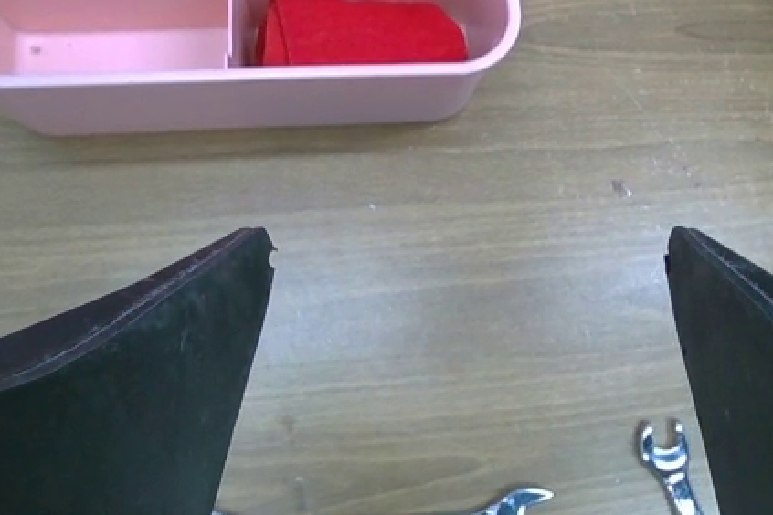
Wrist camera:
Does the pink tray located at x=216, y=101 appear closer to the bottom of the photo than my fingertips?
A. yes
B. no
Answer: B
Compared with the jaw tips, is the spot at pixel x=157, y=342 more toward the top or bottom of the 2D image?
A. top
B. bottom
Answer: B
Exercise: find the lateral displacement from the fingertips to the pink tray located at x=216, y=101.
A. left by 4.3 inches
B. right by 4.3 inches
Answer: A
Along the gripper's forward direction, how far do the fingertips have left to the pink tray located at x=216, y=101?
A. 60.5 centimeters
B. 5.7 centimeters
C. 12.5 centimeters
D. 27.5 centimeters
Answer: C
